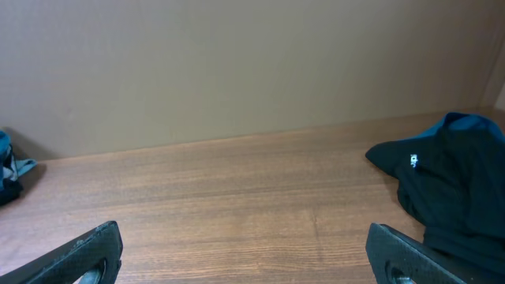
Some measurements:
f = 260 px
required lateral move for the fabric at (446, 164): right
estimated depth of the fabric at (446, 164): 0.35 m
